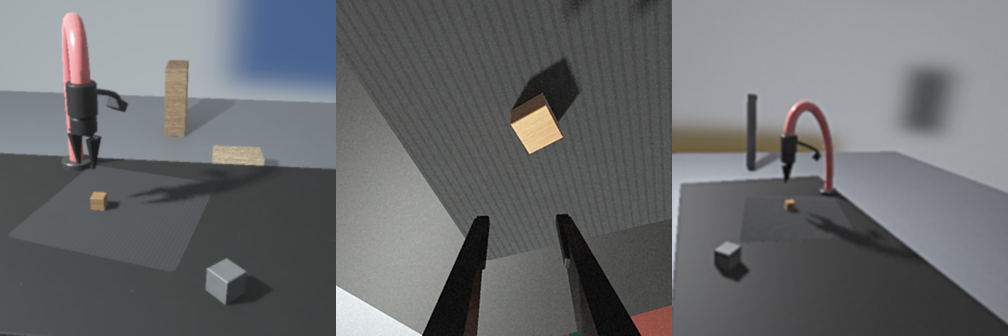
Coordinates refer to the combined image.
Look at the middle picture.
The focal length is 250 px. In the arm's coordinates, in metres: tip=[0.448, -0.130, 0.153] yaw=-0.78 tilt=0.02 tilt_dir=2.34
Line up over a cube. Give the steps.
Cube: at (535, 124)
Spot straight below the gripper: (519, 136)
Offset right in the image ≈ 0.012 m
Offset up in the image ≈ 0.026 m
Image right, in the arm's axes = (cos(yaw), sin(yaw)) = (cos(-0.78), sin(-0.78)) = (0.711, -0.703)
Image up, in the arm's axes = (-sin(yaw), cos(yaw)) = (0.703, 0.711)
Move = offset right × image right + offset up × image up = 0.012 × (0.711, -0.703) + 0.026 × (0.703, 0.711) = (0.027, 0.010) m
New position = tip + move = (0.448, -0.130) + (0.027, 0.010) = (0.475, -0.120) m
Length of the move = √(0.027² + 0.010²) = 0.029 m
Lined up to begin with (within 0.02 m)? 0.029 ≥ 0.02, so no
